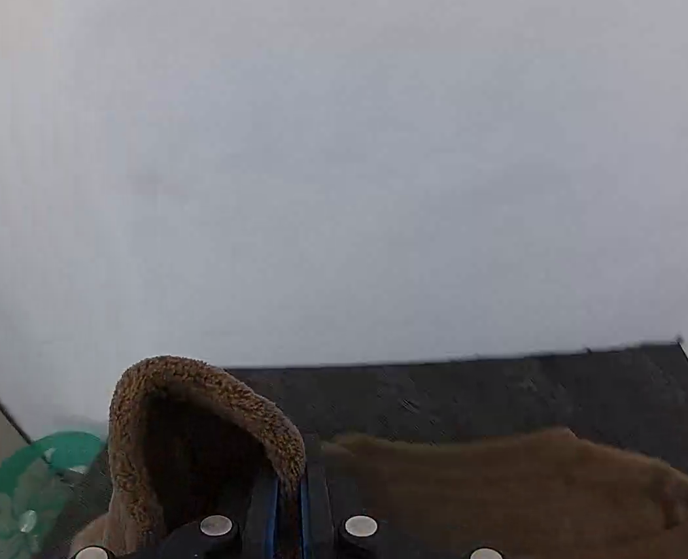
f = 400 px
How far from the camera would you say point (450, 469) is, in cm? Roughly 32.0 centimeters
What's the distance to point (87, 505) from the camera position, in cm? Roughly 35.0 centimeters
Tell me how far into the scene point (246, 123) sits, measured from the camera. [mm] Roughly 358 millimeters
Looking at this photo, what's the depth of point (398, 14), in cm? Roughly 28.5 centimeters
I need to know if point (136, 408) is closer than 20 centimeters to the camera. Yes
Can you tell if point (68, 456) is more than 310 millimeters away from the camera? Yes
